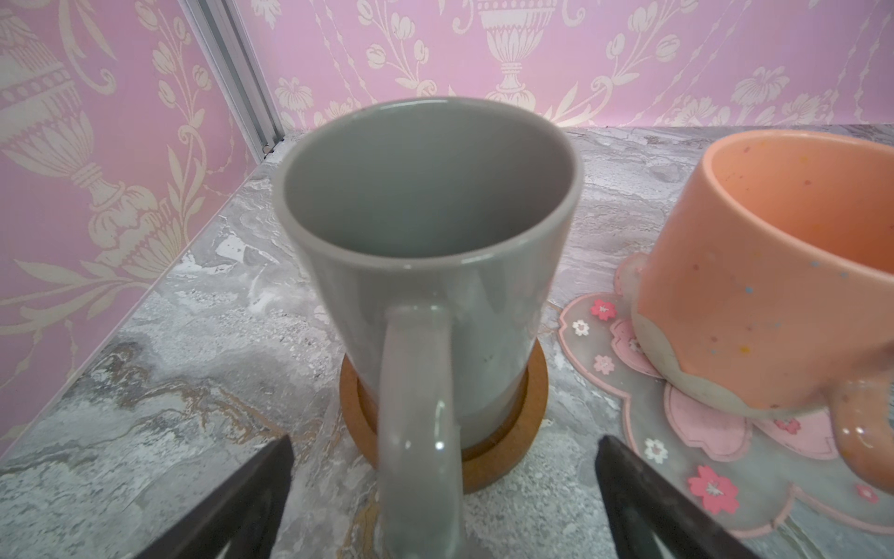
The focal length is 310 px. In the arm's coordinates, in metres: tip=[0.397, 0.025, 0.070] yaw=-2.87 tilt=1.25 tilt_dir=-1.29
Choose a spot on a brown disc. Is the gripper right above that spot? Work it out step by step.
Brown disc: at (489, 459)
Where the gripper would land: (444, 452)
Gap right in the image: about 0.018 m
Gap up in the image: about 0.013 m (measured in the arm's xy plane; from this camera angle, the point appears below the landing spot)
Image right, in the arm's axes = (cos(yaw), sin(yaw)) = (cos(-2.87), sin(-2.87)) = (-0.963, -0.268)
Image up, in the arm's axes = (-sin(yaw), cos(yaw)) = (0.268, -0.963)
Move = gap right * image right + gap up * image up = 0.018 * (-0.963, -0.268) + 0.013 * (0.268, -0.963) = (-0.014, -0.017) m
New position = tip + move = (0.397, 0.025) + (-0.014, -0.017) = (0.383, 0.008) m
Distance to move = sqrt((-0.014)^2 + (-0.017)^2) = 0.022 m
Lined up (within 0.02 m)? 0.022 >= 0.02, so no
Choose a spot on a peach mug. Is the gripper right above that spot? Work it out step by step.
Peach mug: at (765, 301)
Where the gripper would land: (444, 452)
Gap right in the image: about 0.110 m
Gap up in the image: about 0.038 m
Image right, in the arm's axes = (cos(yaw), sin(yaw)) = (cos(-2.87), sin(-2.87)) = (-0.963, -0.268)
Image up, in the arm's axes = (-sin(yaw), cos(yaw)) = (0.268, -0.963)
Move = gap right * image right + gap up * image up = 0.110 * (-0.963, -0.268) + 0.038 * (0.268, -0.963) = (-0.096, -0.066) m
New position = tip + move = (0.397, 0.025) + (-0.096, -0.066) = (0.301, -0.041) m
Distance to move = sqrt((-0.096)^2 + (-0.066)^2) = 0.116 m
Lined up (within 0.02 m)? 0.116 >= 0.02, so no
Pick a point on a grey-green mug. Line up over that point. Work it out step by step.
Grey-green mug: at (426, 194)
Where the gripper would land: (444, 452)
Gap right in the image: about -0.006 m
Gap up in the image: about 0.082 m
Image right, in the arm's axes = (cos(yaw), sin(yaw)) = (cos(-2.87), sin(-2.87)) = (-0.963, -0.268)
Image up, in the arm's axes = (-sin(yaw), cos(yaw)) = (0.268, -0.963)
Move = gap right * image right + gap up * image up = -0.006 * (-0.963, -0.268) + 0.082 * (0.268, -0.963) = (0.028, -0.077) m
New position = tip + move = (0.397, 0.025) + (0.028, -0.077) = (0.425, -0.052) m
Distance to move = sqrt(0.028^2 + (-0.077)^2) = 0.082 m
Lined up before the move (within 0.02 m)? 0.082 >= 0.02, so no
